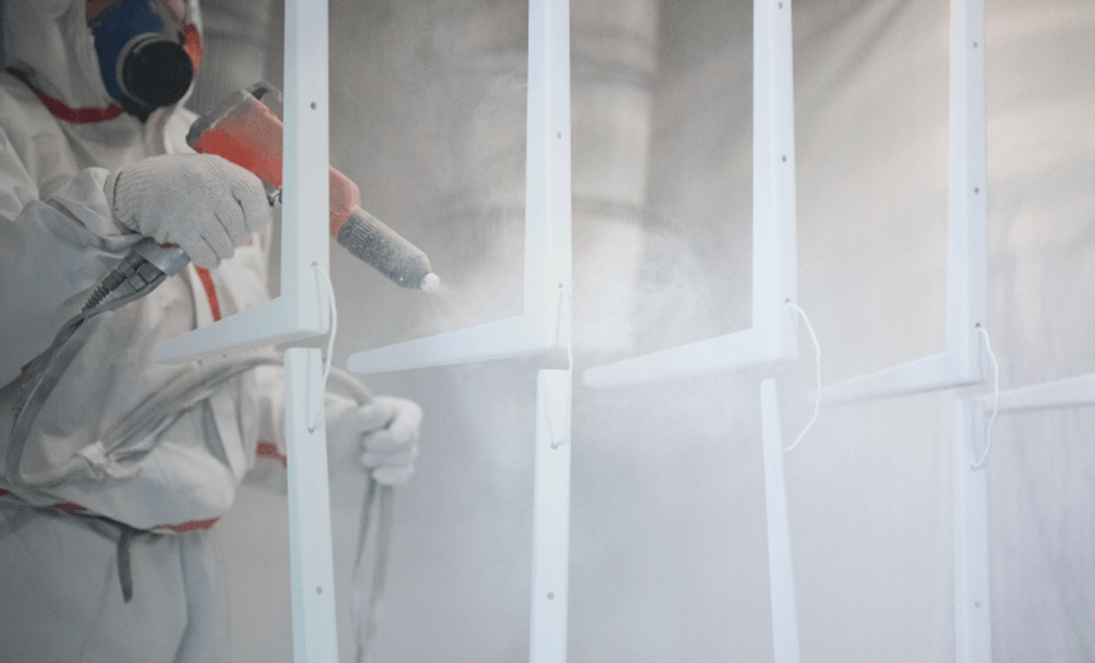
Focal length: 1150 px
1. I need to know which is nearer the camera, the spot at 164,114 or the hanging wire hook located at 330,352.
The hanging wire hook located at 330,352
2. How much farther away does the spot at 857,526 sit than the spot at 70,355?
11.7in
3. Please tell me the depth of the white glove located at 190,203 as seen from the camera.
42.3in
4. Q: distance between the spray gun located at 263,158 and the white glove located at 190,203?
3.5in
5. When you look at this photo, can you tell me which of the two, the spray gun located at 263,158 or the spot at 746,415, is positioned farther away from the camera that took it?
The spot at 746,415
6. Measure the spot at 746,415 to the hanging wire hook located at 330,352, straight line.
22.9in
